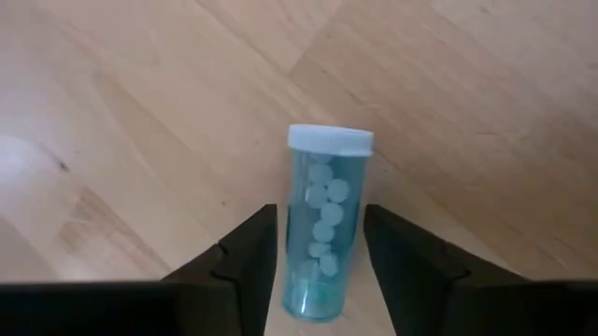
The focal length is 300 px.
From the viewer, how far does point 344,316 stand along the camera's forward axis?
11.5cm

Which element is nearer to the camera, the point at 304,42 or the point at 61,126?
the point at 304,42

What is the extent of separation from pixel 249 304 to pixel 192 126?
0.078m

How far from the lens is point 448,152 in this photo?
0.333 feet

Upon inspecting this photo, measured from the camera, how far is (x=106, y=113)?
12.9 cm

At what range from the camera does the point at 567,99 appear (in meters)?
0.093

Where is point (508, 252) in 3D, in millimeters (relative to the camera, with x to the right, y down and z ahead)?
(70, 29, 100)

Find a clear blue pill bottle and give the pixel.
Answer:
[322,224]

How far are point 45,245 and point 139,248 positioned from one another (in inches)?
2.08

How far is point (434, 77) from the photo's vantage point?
100 millimetres

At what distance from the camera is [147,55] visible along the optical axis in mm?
122

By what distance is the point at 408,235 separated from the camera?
0.261 ft

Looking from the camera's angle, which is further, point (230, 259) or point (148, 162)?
point (148, 162)

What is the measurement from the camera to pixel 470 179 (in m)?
0.101

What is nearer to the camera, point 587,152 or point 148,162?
point 587,152

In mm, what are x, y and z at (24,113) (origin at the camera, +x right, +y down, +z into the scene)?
(-125, -24, 138)

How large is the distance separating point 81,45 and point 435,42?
0.462 feet

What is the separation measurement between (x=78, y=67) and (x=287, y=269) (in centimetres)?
12.2
